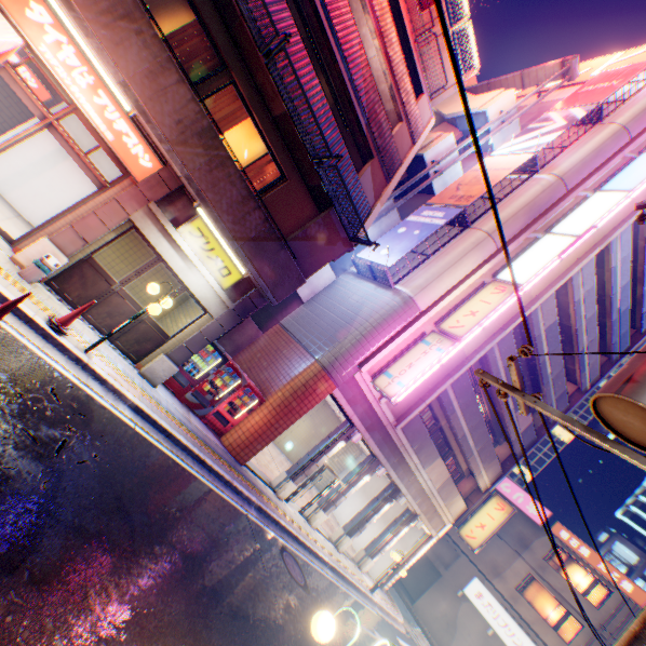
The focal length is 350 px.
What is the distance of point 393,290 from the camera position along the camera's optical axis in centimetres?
1446

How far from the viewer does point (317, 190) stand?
10282 mm

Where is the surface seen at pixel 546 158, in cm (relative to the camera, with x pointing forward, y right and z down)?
(1689, 1089, -803)

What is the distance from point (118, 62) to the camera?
6.83m

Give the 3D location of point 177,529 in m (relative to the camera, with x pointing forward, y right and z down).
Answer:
(6.71, -2.82, 4.02)

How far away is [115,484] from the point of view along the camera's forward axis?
6.00 metres

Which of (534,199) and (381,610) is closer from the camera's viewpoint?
(534,199)

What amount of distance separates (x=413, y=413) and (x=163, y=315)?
11.1m

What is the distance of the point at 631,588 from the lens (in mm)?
22427

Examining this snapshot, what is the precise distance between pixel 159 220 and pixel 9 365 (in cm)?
468

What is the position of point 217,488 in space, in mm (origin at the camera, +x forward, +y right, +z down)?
(9795, -2984, 4705)

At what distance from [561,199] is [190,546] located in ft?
60.8

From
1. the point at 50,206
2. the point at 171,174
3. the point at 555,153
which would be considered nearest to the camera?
the point at 171,174

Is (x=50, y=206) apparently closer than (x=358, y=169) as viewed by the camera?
Yes

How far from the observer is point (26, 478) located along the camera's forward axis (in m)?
4.52

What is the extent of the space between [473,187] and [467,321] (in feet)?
22.3

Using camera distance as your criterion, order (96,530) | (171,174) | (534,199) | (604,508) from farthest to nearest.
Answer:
(604,508), (534,199), (171,174), (96,530)

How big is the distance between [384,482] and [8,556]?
78.5 ft

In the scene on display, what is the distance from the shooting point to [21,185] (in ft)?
32.9

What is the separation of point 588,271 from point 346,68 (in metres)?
16.1

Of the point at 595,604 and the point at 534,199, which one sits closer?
the point at 534,199

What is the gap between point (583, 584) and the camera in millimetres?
24015

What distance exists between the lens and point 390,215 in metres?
17.8
